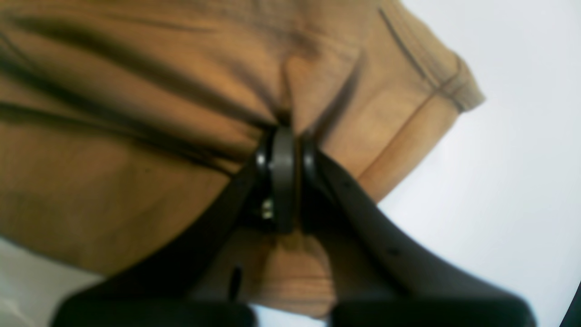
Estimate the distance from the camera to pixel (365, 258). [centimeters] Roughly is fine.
The z-distance from the camera to pixel (365, 258) is 6 cm.
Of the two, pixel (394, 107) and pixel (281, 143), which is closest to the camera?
Looking at pixel (394, 107) and pixel (281, 143), the camera sits closer to pixel (281, 143).
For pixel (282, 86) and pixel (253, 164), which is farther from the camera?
For pixel (282, 86) versus pixel (253, 164), the deeper object is pixel (282, 86).
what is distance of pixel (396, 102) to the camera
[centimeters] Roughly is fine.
The camera's distance to pixel (396, 102) comes out to 13 cm.
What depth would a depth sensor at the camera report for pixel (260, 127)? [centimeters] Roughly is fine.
The distance from the camera to pixel (260, 127) is 11 cm.
